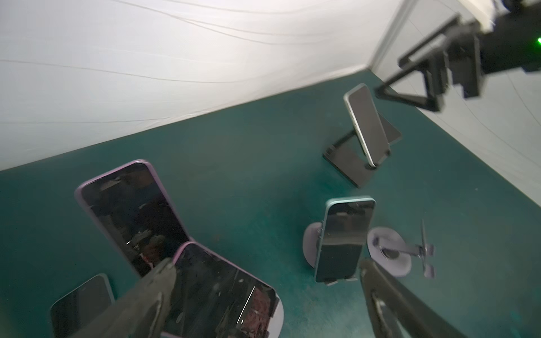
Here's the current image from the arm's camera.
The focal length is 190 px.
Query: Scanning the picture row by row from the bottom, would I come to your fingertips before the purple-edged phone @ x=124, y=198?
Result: Yes.
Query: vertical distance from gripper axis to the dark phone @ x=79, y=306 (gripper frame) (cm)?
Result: Down 21.3 centimeters.
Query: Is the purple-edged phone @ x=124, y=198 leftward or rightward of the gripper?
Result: Left.
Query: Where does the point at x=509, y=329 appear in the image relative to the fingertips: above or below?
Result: Below.
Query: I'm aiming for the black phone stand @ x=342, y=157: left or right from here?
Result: Right.
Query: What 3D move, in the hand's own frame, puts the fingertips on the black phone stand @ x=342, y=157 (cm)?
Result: Right 19.5 centimeters, down 11.6 centimeters, forward 36.4 centimeters.
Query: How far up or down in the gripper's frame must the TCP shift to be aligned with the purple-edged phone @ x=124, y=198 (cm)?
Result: Down 4.8 centimeters.
